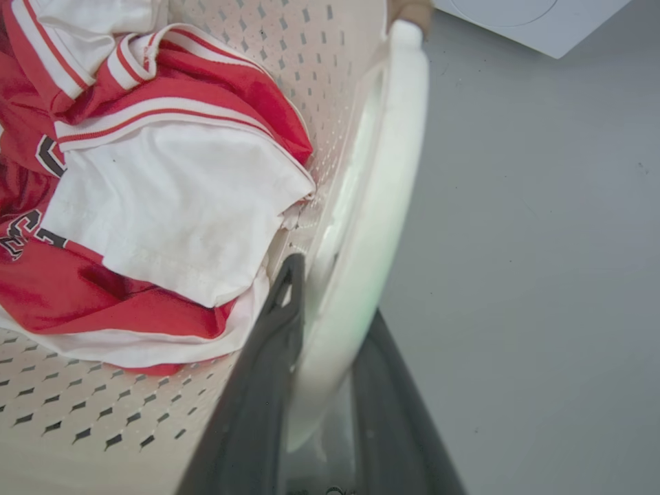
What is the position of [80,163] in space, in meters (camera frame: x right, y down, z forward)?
(-0.155, -0.053, 0.201)

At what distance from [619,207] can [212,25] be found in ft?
1.25

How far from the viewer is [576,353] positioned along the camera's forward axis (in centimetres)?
29.3

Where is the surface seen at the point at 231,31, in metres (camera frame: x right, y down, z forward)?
(-0.070, -0.153, 0.233)

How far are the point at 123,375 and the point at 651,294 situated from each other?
42.4cm

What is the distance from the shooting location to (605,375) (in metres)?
0.29

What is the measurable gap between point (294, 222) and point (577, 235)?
0.26 meters

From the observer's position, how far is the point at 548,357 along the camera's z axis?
0.29 meters

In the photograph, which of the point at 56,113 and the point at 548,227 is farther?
the point at 548,227

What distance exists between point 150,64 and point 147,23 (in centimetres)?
3.0

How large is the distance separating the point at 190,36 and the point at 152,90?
0.05 m

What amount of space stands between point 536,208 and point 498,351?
5.18 inches

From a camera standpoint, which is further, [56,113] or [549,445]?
[549,445]

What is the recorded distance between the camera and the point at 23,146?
0.21 m

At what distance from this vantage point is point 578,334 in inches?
11.64

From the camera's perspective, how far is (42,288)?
0.630ft

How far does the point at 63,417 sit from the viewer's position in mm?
154

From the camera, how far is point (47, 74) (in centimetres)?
20.1

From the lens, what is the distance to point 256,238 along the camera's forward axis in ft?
0.72

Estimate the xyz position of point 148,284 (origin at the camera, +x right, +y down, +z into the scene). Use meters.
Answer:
(-0.114, 0.023, 0.207)

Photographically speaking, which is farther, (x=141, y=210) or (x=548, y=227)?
(x=548, y=227)
